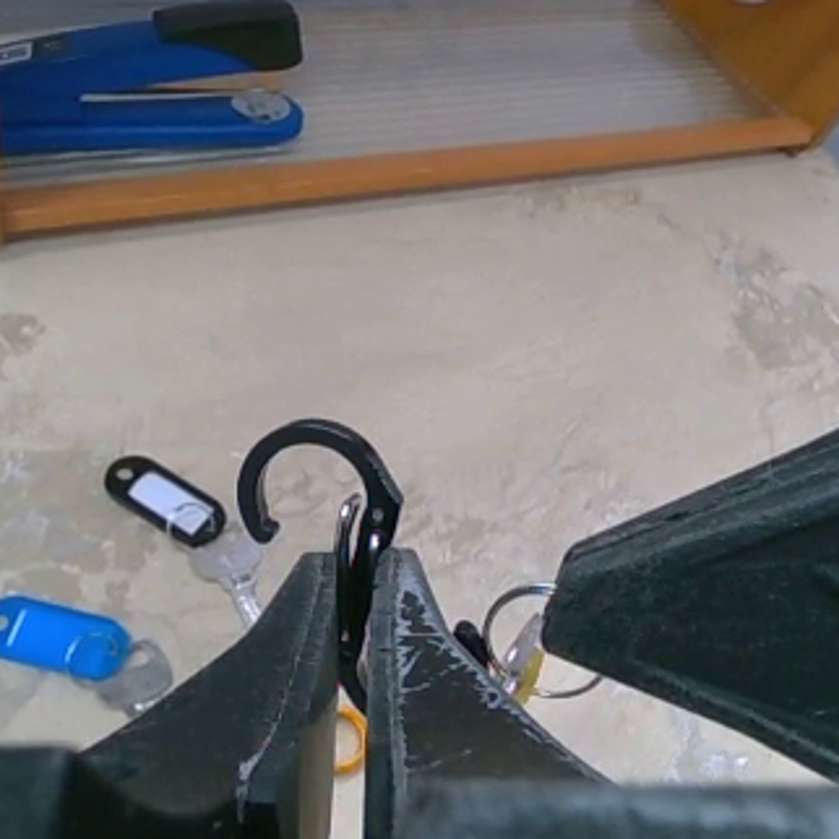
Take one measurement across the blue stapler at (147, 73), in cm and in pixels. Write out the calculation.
Real size ≈ 5.7 cm
Opposite edges: (145, 23), (152, 153)
Size in pixels = √((152 - 145)² + (153 - 23)²) = 130 px
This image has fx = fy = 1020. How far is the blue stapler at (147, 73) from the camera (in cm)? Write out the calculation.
Depth = focal length × real size / size in pixels = 1020 × 5.7 / 130 = 44.7 cm
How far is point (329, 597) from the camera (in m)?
0.12
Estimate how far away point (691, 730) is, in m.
0.38
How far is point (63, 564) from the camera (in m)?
0.35
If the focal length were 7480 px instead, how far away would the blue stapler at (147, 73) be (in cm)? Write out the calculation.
Depth = focal length × real size / size in pixels = 7480 × 5.7 / 130 = 328.0 cm
